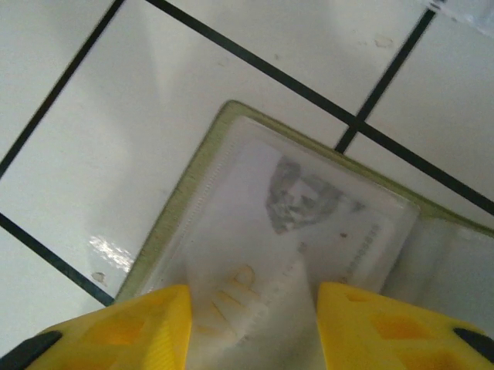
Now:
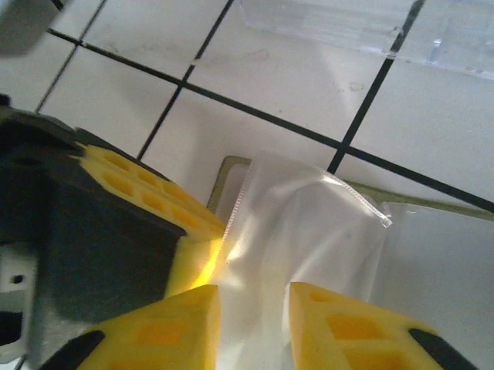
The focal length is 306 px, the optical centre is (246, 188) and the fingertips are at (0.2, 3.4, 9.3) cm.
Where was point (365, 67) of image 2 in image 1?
[398, 15]
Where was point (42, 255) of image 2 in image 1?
out of view
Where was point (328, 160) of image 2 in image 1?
[336, 137]
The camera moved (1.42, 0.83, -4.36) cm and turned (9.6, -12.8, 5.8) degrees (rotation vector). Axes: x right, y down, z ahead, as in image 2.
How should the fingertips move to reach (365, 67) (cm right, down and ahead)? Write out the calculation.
In image 1: (398, 15)
Lens distortion: small
Corrected for the turn = (398, 15) rotated by (-9.6, 12.8, -5.8) degrees = (459, 41)
Disparity in x = 459 - 365 = 94 px
Pixels from centre = 459 - 246 = 213 px
Depth = (focal length * move right - pixels from centre * move ahead) / disparity = (306 * 1.42 - 213 * (-4.36)) / 94 = (434.52 - (-928.68)) / 94 = 1363.2 / 94 = 14.5 cm
Right of the camera = (x - centre x) * depth / focal length = (365 - 246) * 14.5 / 306 = 5.6 cm
Down from the camera = (y - centre y) * depth / focal length = (67 - 188) * 14.5 / 306 = -5.7 cm
From the fingertips = (right, down, depth) - fingertips = (5.6, -5.7, 14.5) - (0.2, 3.4, 9.3) = (5.4, -9.1, 5.2) cm
Between the fingers? no
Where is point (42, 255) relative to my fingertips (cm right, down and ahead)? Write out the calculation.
In image 1: out of view, so can't triangulate
Estimated depth ≈ 7.7 cm
Right of the camera = (x - centre x) * depth / focal length = (42 - 246) * 7.7 / 306 = -5.1 cm
Down from the camera = (y - centre y) * depth / focal length = (255 - 188) * 7.7 / 306 = 1.7 cm
From the fingertips = (right, down, depth) - fingertips = (-5.1, 1.7, 7.7) - (0.2, 3.4, 9.3) = (-5.3, -1.7, -1.6) cm
Between the fingers? no
